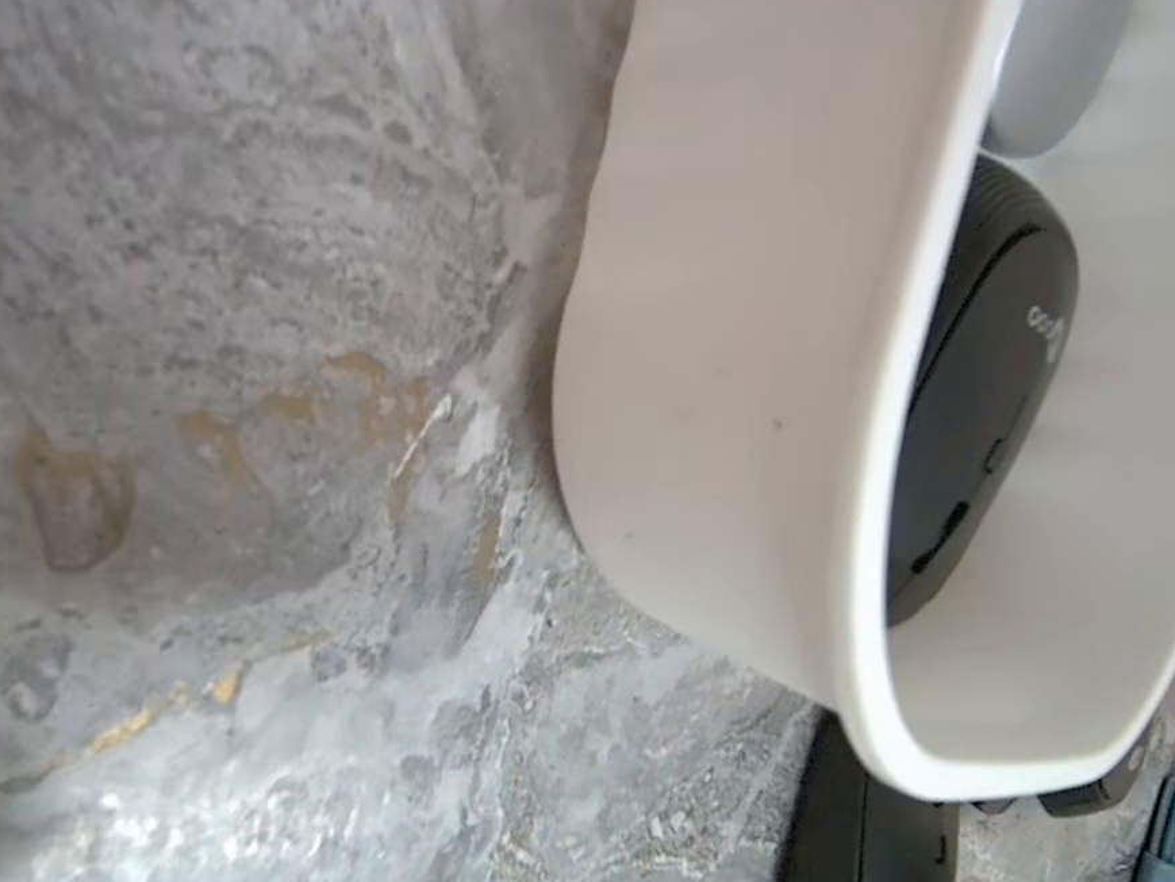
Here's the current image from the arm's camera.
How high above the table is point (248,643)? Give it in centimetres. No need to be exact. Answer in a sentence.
Relative to the table, the height of point (248,643) is 0 cm.
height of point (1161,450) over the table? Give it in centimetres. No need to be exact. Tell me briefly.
Measured up from the table, point (1161,450) is at 5 cm.
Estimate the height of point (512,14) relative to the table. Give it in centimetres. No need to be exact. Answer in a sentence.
Relative to the table, the height of point (512,14) is 0 cm.
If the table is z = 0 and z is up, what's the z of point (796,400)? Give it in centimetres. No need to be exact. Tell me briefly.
Point (796,400) is 5 cm above the table.
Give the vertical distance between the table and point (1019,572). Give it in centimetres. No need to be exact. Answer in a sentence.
Relative to the table, the height of point (1019,572) is 3 cm.
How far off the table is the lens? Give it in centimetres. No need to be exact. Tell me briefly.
The lens's height over the table is 11 cm.
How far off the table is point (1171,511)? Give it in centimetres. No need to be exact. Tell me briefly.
Measured up from the table, point (1171,511) is at 6 cm.
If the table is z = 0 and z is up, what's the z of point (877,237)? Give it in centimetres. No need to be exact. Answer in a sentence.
Relative to the table, the height of point (877,237) is 6 cm.
